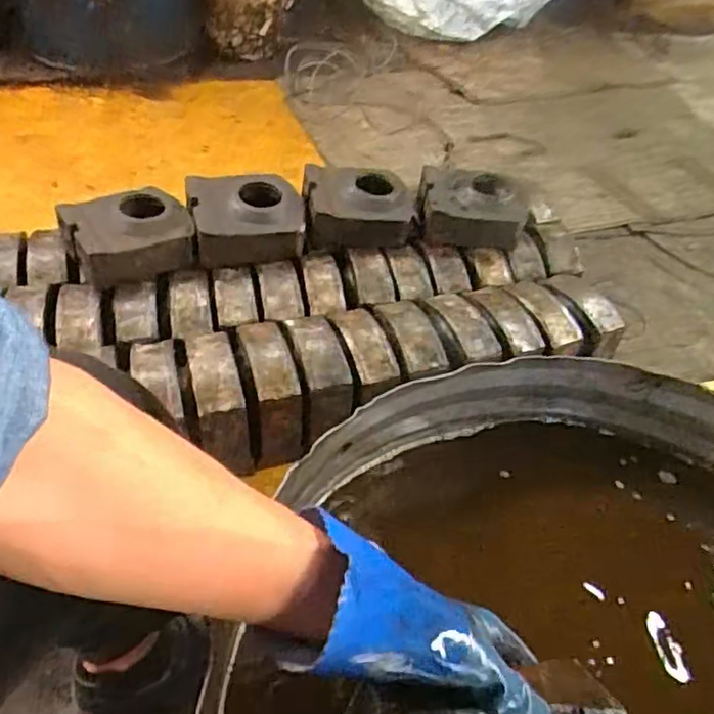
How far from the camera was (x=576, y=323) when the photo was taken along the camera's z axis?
1.06 m

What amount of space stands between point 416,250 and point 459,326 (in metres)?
0.21

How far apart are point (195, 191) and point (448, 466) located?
742 millimetres

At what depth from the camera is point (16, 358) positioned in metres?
0.27

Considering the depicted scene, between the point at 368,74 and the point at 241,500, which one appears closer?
the point at 241,500

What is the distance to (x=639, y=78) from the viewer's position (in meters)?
2.50

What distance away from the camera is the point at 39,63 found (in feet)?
6.61

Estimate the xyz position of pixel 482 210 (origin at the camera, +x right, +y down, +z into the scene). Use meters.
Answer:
(0.224, -0.263, 1.142)

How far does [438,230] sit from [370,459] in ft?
2.04

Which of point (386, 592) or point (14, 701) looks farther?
point (14, 701)

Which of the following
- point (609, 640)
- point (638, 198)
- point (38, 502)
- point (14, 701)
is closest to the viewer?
point (38, 502)

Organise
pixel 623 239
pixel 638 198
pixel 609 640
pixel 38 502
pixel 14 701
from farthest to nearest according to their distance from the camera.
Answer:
pixel 638 198
pixel 623 239
pixel 14 701
pixel 609 640
pixel 38 502

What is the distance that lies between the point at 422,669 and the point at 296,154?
1.54 meters

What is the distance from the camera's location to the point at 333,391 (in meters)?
0.90

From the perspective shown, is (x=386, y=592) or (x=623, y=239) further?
(x=623, y=239)

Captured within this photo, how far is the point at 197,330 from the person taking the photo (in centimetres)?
97.2

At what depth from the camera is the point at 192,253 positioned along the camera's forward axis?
41.84 inches

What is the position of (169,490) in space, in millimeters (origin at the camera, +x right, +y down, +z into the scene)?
(-92, 66, 314)

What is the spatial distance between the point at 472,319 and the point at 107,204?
0.63 metres

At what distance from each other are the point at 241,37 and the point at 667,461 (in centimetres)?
203.3

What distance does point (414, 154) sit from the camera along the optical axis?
72.82 inches

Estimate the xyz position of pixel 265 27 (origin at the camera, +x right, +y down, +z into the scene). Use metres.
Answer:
(-0.313, -1.130, 2.186)

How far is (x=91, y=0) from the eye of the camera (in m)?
1.99
